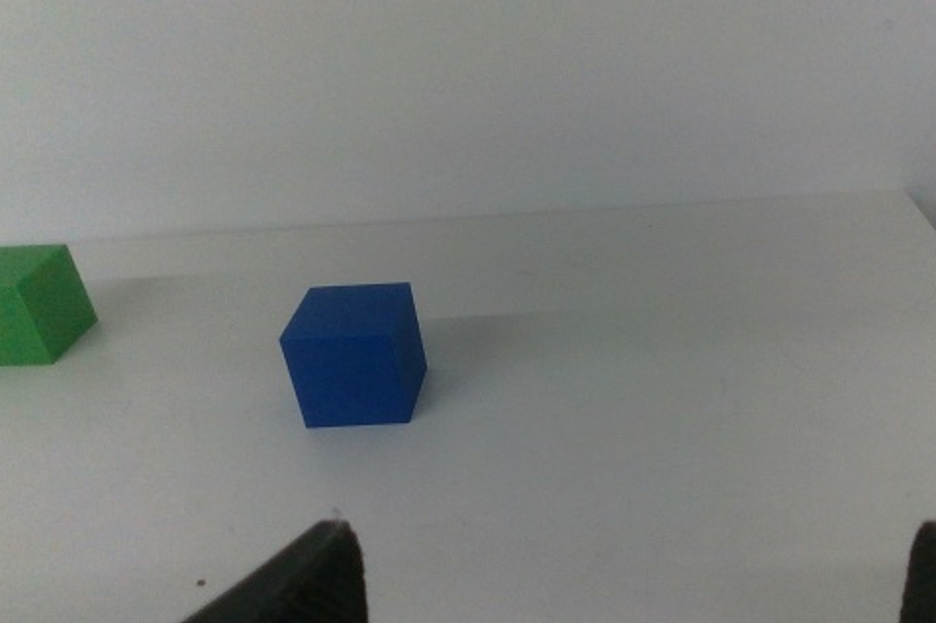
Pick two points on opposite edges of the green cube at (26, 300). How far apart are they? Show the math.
Real size ≈ 7.2 cm
Opposite edges: (25, 245), (29, 365)
Size in pixels = √((29 − 25)² + (365 − 245)²) = 120 px
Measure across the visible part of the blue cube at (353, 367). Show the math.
Real size ≈ 6.8 cm
Opposite edges: (349, 287), (357, 424)
Size in pixels = √((357 − 349)² + (424 − 287)²) = 137 px
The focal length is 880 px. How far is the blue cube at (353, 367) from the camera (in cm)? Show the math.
Distance from the camera = focal length × real size ÷ size in pixels = 880 × 6.8 ÷ 137 = 43.7 cm
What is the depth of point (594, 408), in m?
0.427
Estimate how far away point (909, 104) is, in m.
0.592
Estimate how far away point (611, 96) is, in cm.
59.0
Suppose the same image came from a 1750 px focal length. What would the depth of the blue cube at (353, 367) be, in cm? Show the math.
Distance from the camera = focal length × real size ÷ size in pixels = 1750 × 6.8 ÷ 137 = 86.9 cm
